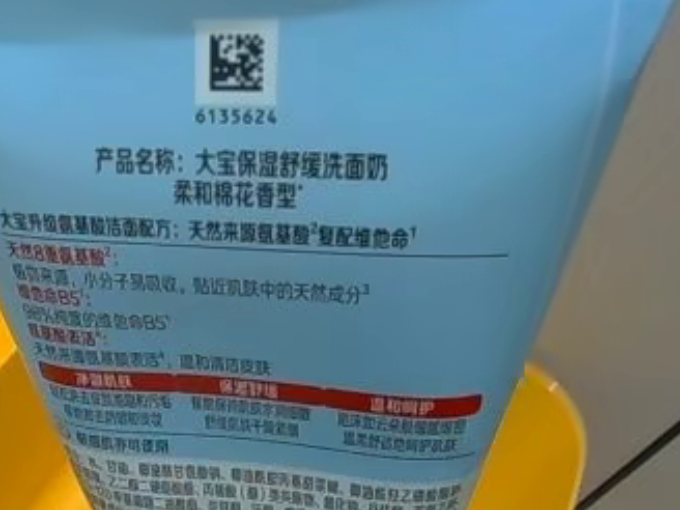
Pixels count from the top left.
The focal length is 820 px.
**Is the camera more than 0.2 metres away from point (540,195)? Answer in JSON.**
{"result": false}

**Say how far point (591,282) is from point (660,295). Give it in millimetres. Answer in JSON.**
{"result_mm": 22}

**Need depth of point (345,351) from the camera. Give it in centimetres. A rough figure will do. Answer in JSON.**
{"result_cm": 9}

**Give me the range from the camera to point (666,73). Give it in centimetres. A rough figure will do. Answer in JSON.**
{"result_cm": 24}

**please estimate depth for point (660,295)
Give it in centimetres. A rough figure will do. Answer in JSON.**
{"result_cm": 29}

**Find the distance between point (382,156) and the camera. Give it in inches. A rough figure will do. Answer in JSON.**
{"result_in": 3}

